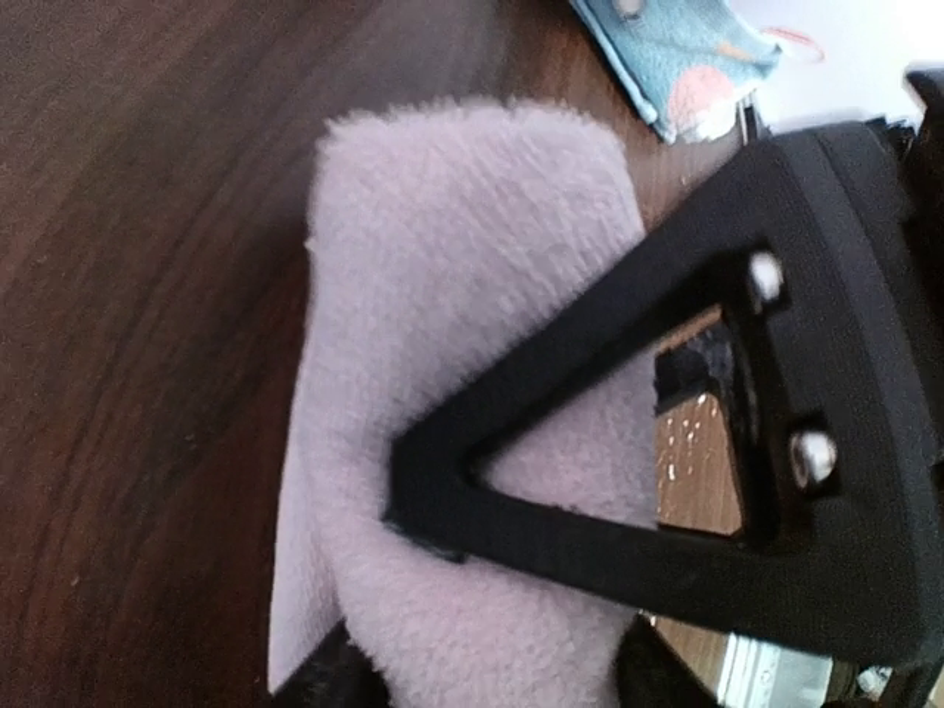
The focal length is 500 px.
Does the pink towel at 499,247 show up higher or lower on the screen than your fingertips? higher
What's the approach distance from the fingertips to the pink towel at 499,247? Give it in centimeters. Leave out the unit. 1.2
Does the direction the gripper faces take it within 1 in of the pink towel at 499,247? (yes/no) no
